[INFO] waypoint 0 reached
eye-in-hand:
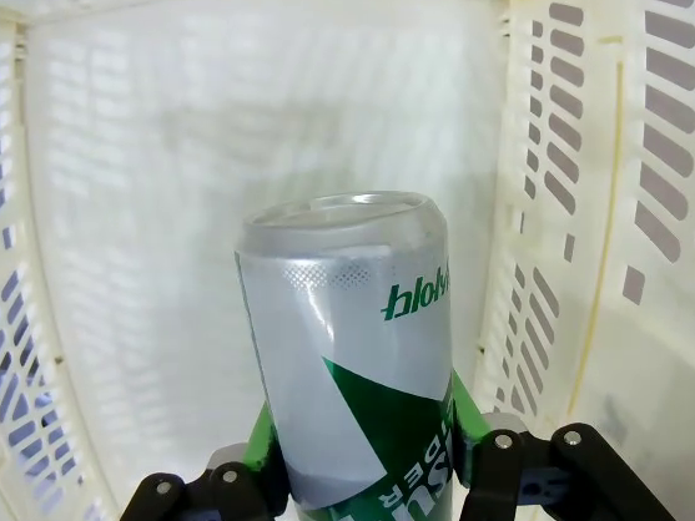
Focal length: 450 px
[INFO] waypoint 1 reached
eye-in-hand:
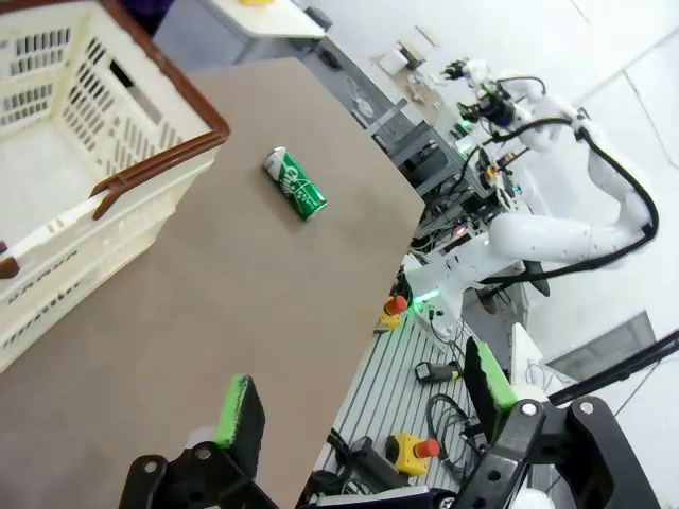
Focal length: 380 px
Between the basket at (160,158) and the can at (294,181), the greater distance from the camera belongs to the can.
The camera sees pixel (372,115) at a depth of 411 centimeters.
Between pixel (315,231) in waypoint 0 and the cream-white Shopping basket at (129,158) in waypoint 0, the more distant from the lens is the cream-white Shopping basket at (129,158) in waypoint 0.
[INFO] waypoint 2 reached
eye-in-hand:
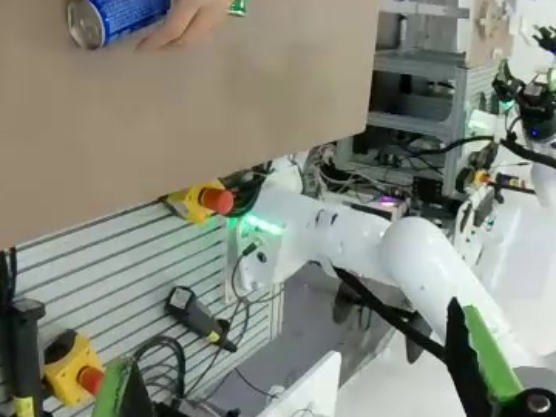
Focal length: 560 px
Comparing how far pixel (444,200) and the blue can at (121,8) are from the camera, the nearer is the blue can at (121,8).
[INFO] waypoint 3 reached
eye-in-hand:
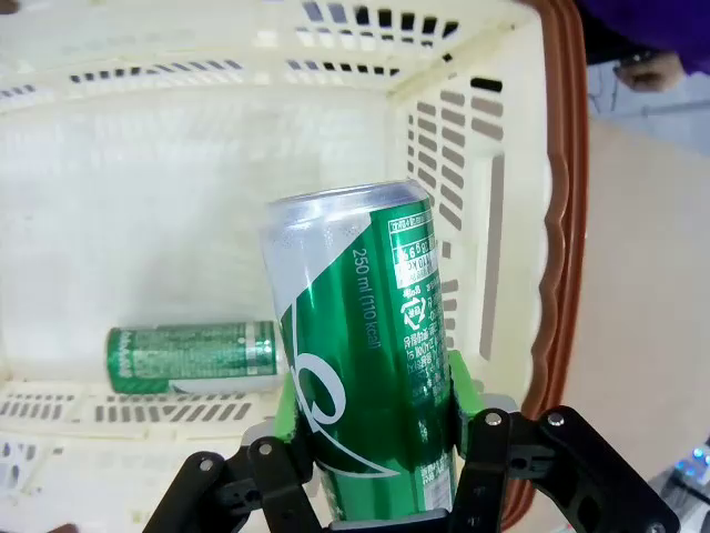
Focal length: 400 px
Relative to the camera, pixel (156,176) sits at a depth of 28 centimeters.
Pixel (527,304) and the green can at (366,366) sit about 9 centimeters from each other.
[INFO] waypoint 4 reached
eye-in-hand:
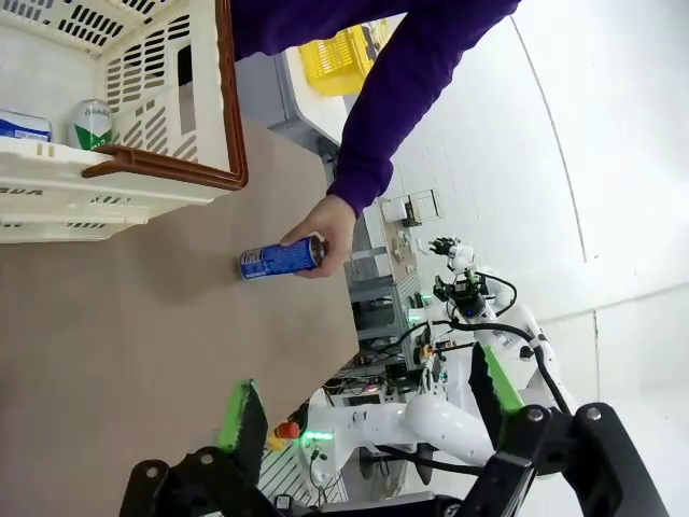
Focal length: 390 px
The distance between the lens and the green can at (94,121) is 33 centimeters.
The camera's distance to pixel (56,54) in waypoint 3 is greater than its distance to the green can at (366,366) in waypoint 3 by 5 centimeters.
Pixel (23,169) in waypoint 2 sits 48 centimeters from the camera.
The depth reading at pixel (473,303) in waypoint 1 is 331 centimeters.
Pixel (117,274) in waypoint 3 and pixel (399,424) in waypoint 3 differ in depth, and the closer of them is pixel (399,424) in waypoint 3.
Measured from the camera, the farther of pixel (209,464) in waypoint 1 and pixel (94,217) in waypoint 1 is pixel (94,217) in waypoint 1.
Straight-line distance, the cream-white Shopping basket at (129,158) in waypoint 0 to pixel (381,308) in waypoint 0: 16 centimeters.
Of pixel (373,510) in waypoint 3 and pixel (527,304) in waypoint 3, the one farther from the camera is pixel (527,304) in waypoint 3.
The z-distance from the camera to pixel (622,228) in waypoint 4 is 344 centimeters.
